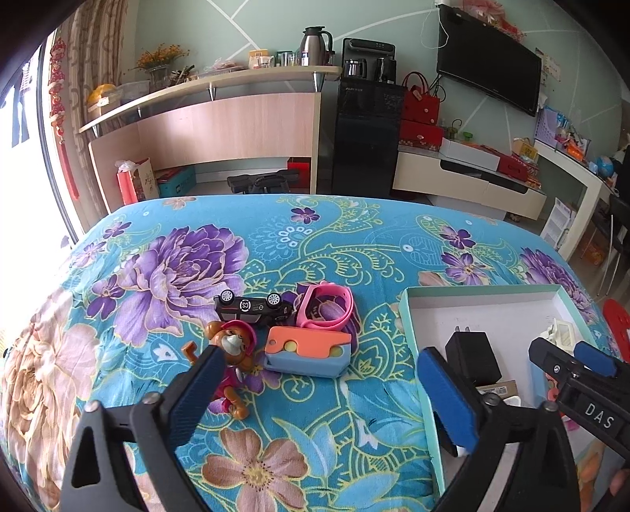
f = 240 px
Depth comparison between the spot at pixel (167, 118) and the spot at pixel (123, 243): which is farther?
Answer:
The spot at pixel (167, 118).
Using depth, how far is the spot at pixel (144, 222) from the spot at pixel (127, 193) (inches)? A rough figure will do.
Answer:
Approx. 41 in.
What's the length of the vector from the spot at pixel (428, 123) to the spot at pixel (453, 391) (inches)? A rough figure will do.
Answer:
Approx. 61 in.
